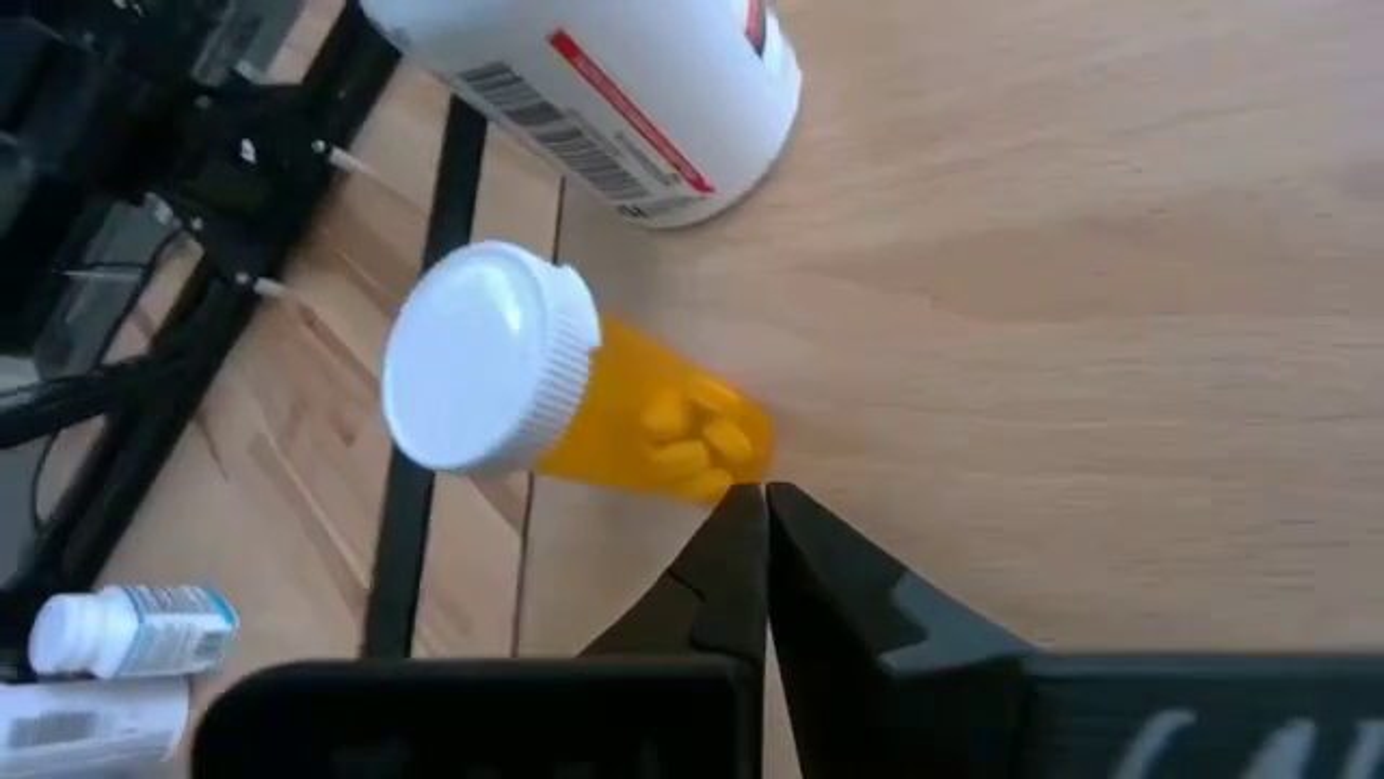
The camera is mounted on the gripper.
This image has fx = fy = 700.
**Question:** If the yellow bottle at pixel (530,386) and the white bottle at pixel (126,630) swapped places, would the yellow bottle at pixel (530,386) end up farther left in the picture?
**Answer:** Yes.

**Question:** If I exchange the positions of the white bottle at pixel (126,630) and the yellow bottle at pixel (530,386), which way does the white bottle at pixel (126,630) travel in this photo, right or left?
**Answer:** Right.

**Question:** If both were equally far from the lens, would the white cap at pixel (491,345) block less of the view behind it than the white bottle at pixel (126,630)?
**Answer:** Yes.

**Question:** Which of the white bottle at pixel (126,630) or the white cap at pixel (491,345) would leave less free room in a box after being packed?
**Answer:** The white bottle.

